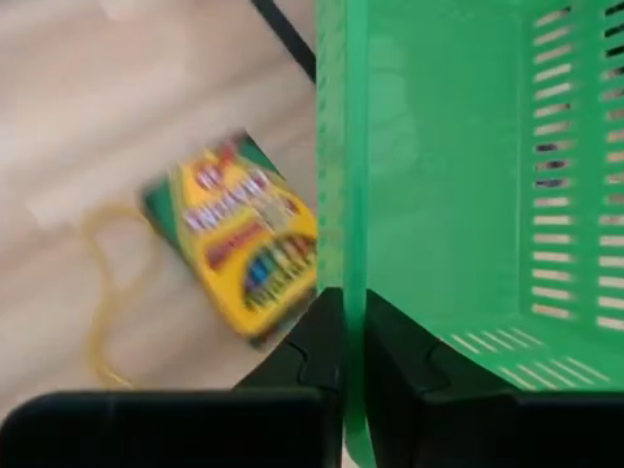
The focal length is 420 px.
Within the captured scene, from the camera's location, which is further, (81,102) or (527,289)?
(81,102)

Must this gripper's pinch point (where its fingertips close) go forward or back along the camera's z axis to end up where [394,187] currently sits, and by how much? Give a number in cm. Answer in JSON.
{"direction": "forward", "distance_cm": 5.2}

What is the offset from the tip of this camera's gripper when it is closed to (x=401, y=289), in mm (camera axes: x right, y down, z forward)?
(24, 1, 54)

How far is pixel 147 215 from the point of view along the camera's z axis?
24.4 cm

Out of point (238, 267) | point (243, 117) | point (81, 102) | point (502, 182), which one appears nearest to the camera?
point (502, 182)

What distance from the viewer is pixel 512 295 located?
0.175 meters

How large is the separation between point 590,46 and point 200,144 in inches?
8.13

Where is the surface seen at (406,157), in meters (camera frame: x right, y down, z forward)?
(0.036, -0.029, 0.163)

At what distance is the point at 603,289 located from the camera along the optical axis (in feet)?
0.489

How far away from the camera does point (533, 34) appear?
172 millimetres

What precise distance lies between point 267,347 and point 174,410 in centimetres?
21.8

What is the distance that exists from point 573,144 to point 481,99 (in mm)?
39

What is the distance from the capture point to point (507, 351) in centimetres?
15.5

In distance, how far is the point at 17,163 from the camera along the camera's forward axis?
228 mm

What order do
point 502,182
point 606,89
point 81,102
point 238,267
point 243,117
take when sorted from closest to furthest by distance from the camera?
point 606,89, point 502,182, point 238,267, point 81,102, point 243,117

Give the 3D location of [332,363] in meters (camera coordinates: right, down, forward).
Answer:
(0.003, 0.021, 0.067)

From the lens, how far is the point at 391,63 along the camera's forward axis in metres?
0.161

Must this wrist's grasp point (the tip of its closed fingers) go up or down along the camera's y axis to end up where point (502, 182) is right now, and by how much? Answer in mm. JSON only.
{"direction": "up", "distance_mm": 41}

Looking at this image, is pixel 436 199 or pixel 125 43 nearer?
pixel 436 199

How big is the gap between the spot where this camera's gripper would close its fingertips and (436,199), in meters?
0.076

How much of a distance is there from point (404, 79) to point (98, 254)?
0.596 feet

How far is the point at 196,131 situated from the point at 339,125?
188 mm

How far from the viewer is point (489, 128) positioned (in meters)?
0.171

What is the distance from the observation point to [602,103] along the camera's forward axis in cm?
14.9

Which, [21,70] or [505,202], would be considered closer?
[505,202]

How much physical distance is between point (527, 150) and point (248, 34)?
0.702ft

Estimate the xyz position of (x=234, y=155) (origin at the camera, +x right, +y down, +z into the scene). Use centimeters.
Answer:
(-4.4, -4.5, 24.2)
